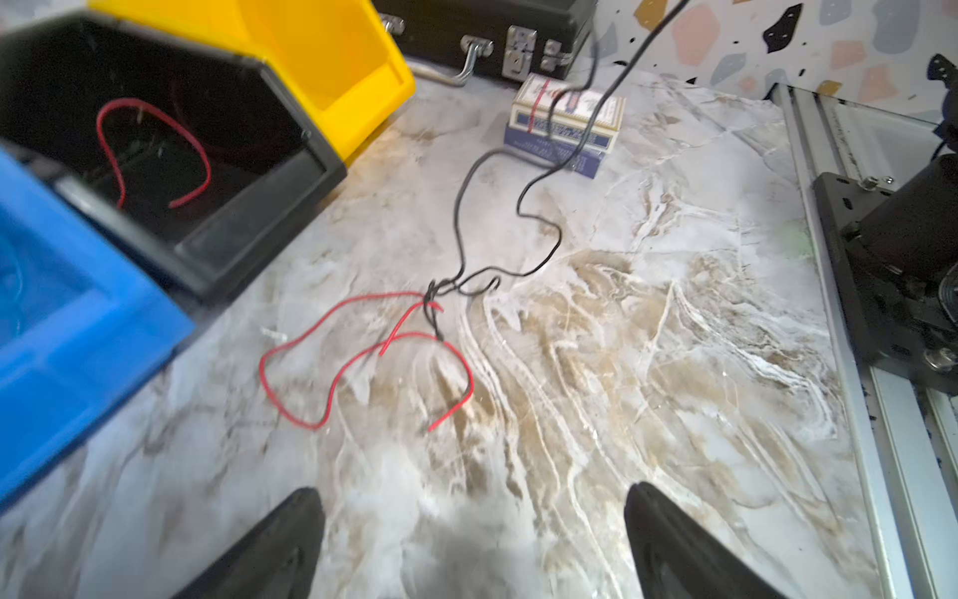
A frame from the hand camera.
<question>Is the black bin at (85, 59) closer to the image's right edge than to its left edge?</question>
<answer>no</answer>
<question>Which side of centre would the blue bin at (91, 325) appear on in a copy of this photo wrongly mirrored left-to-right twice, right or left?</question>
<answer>left</answer>
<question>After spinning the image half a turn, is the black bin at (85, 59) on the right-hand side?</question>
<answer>yes</answer>
